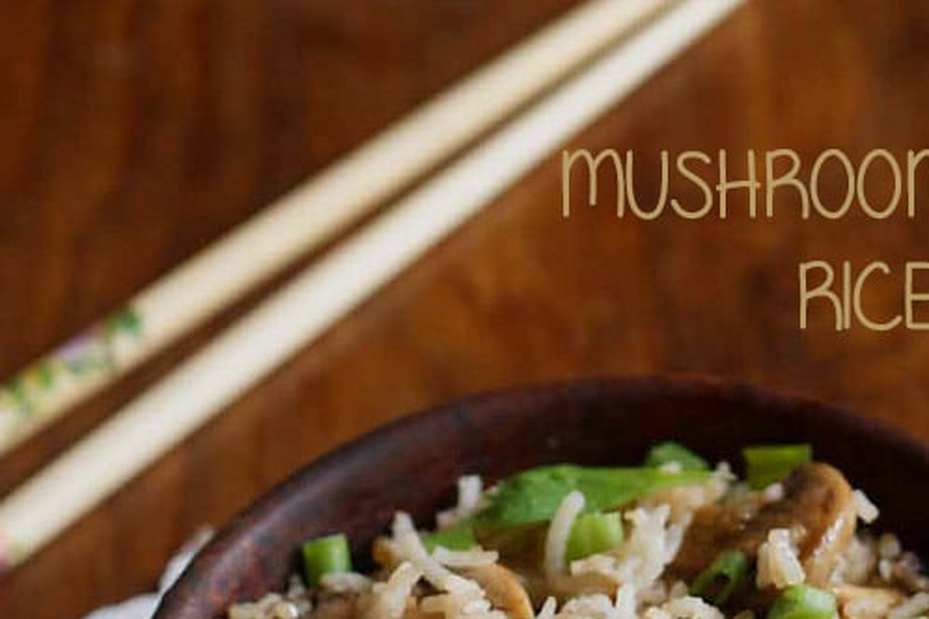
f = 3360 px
> Estimate how far pixel [286, 58] lies from the green leafy garnish @ [569, 480] in the physical scene. Answer in a sentence.
My estimate is 22 centimeters.
> how far away is pixel [612, 291] from pixel [803, 364]
Tell me briefly.
Just about 4 centimeters.
> Pixel [612, 291] is how far from the camera? Answer in a sentence.
Pixel [612, 291] sits about 65 centimeters away.
> Relative to the camera, is the green leafy garnish @ [569, 480] farther off than pixel [286, 58]? Yes or no?
No.
> In this picture, how far from the camera is pixel [803, 364]? Answer in a sentence.
I'd say 64 centimeters.
> Estimate how far from the lens pixel [892, 379] is. Tell me briefly.
About 63 centimeters from the camera.
